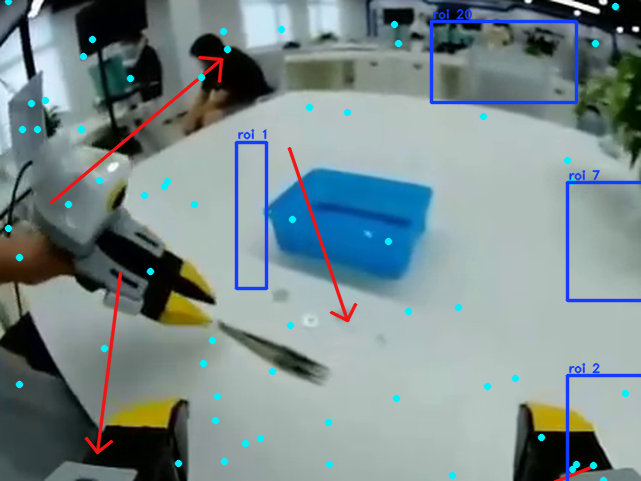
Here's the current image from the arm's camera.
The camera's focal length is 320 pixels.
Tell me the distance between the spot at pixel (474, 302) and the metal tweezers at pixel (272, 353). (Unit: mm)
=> 204 millimeters
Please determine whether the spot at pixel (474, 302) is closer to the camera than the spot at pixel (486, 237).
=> Yes
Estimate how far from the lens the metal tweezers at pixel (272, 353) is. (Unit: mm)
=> 275 millimeters
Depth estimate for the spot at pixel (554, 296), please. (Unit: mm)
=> 275 millimeters
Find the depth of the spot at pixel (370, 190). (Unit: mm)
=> 411 millimeters
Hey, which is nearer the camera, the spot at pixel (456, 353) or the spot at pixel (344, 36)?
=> The spot at pixel (456, 353)
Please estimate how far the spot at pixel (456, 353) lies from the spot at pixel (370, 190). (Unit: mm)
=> 238 millimeters
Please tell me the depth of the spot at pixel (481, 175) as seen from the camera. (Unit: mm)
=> 499 millimeters
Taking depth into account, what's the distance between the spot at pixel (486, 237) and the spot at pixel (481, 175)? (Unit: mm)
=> 185 millimeters
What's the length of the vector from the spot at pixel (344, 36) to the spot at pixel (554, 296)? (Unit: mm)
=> 5955 millimeters
